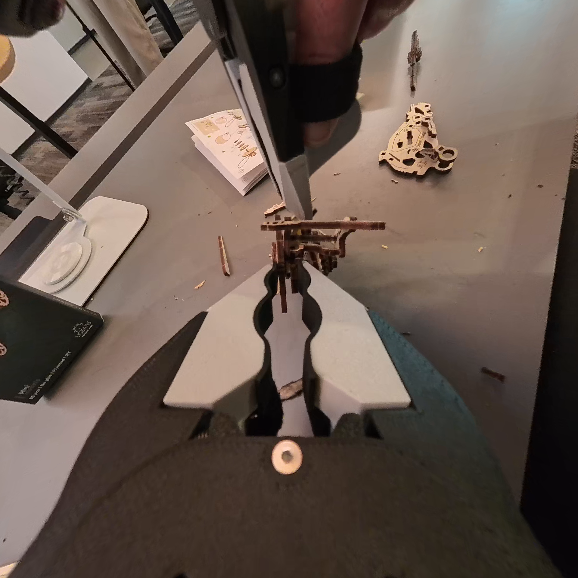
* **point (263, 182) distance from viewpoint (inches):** 10.7
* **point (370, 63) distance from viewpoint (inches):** 11.9
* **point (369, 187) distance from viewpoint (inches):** 8.6
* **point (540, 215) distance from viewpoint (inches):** 6.4
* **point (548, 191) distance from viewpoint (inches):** 6.6
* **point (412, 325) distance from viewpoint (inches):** 6.3
